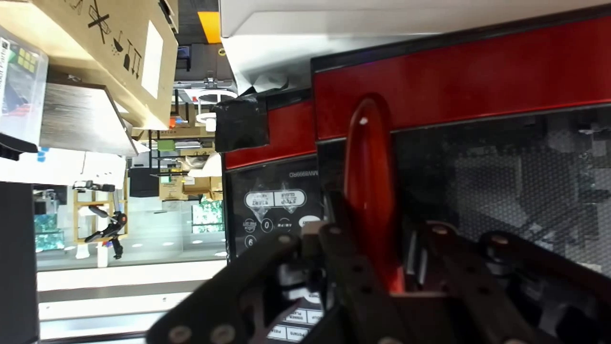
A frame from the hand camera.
Is the camera closer to point 527,255 than to point 211,97? (yes/no) Answer: yes
Is the camera closer to point 435,23 than to point 227,278? (yes/no) Answer: no
From this vantage point, how far off is point 124,279? Tell me briefly. Answer: Looks like 13.9 ft.
What depth does the camera see point 134,319 at? Tell me briefly. Answer: Point 134,319 sits about 12.8 ft away.
How far does the camera sit from point 57,217? Tell me briefly. Answer: Somewhere near 14.6 ft.
